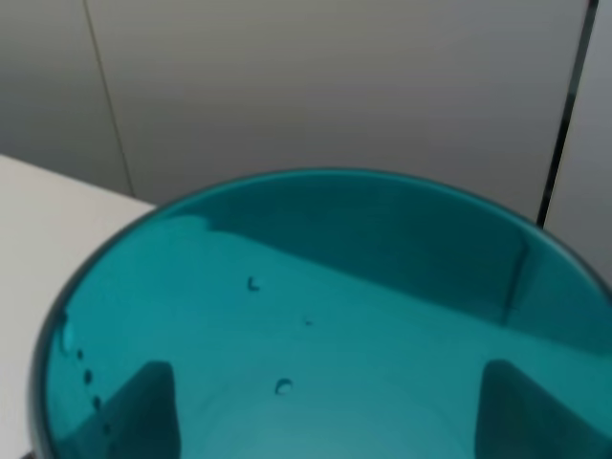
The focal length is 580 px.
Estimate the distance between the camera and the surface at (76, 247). roughly 38.5 cm
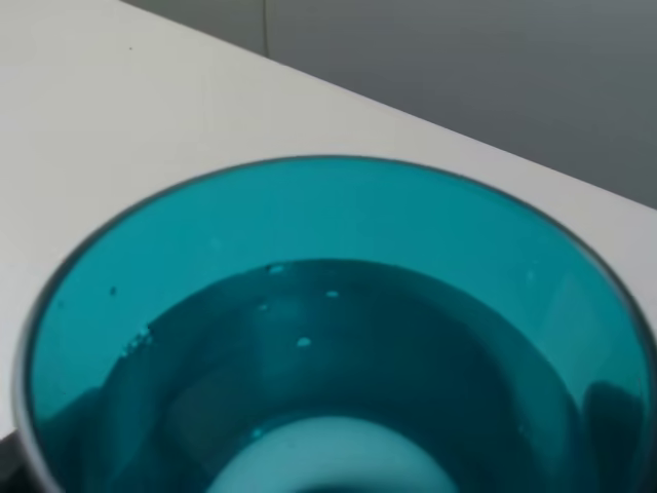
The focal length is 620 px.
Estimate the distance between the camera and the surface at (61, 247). roughly 24.2 cm
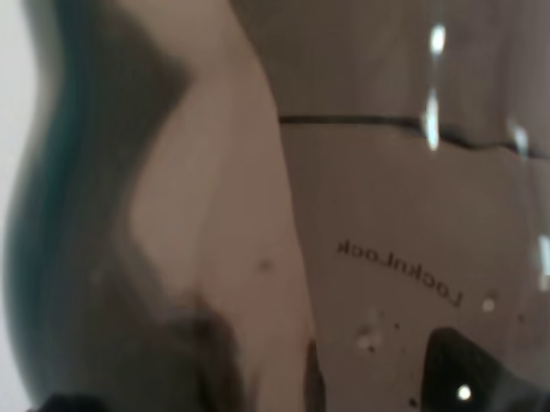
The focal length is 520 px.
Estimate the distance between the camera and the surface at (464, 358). roughly 9.8 cm
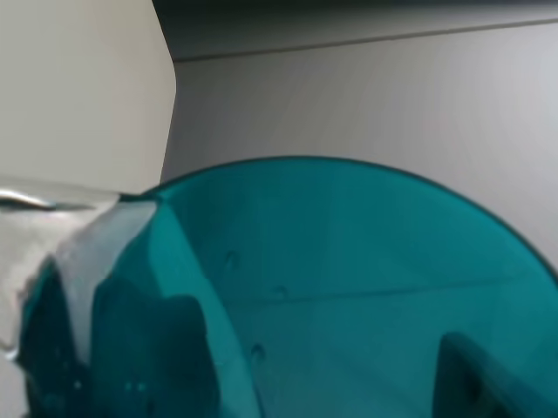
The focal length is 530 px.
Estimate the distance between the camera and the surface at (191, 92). roughly 67.3 cm
